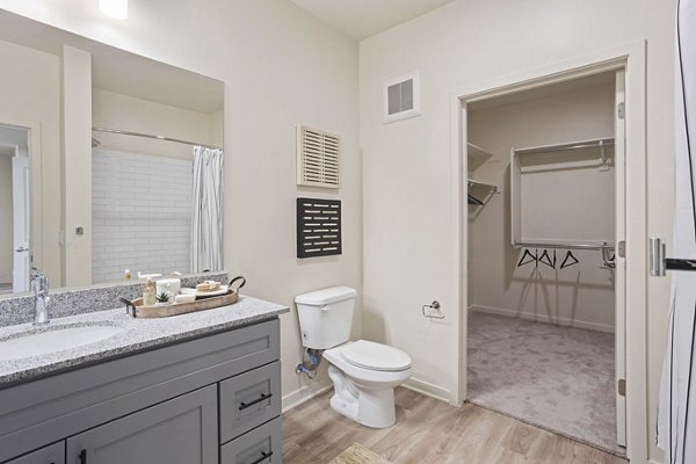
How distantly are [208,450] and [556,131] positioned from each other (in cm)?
447

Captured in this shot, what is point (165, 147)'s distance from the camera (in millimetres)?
1769

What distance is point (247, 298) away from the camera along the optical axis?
1.78 metres

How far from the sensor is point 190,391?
1215mm

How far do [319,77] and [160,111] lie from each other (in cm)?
117

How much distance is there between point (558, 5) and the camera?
196 cm

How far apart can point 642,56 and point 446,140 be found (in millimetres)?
1044

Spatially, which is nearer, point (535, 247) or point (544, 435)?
point (544, 435)

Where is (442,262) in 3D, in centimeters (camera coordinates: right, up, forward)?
(65, -21, 242)

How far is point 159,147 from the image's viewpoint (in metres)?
1.75

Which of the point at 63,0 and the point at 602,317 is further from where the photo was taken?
the point at 602,317

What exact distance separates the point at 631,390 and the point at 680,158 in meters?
1.47

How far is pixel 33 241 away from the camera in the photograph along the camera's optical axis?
1380mm

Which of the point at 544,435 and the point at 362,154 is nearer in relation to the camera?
the point at 544,435

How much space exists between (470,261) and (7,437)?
464 cm

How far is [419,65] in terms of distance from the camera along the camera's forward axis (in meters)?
2.52

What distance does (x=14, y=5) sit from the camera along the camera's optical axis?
52.6 inches

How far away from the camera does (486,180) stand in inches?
182

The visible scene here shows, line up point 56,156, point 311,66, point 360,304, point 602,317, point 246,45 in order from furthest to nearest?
point 602,317
point 360,304
point 311,66
point 246,45
point 56,156

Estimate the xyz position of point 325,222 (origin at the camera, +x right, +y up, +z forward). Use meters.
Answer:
(-0.16, 0.07, 2.54)

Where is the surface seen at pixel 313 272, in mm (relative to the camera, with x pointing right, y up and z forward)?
(-240, -280, 2475)

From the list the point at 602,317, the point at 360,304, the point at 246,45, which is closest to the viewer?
the point at 246,45

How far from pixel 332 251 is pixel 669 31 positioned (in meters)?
2.16
